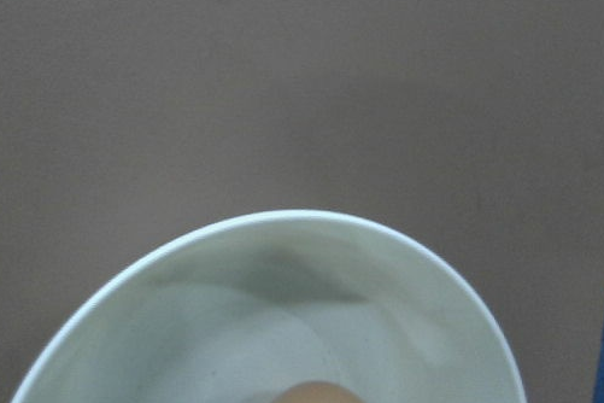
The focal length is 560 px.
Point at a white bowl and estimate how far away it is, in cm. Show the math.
Location: (285, 220)
Opposite edges: (70, 317), (493, 317)
Size in pixels = 493 - 70 = 423 px
Actual size ≈ 9.6 cm
Distance = focal length · actual size / size in pixels = 560 · 9.6 / 423 = 12.7 cm
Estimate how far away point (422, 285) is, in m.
0.144
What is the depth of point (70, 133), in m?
0.150
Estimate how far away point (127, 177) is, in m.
0.154
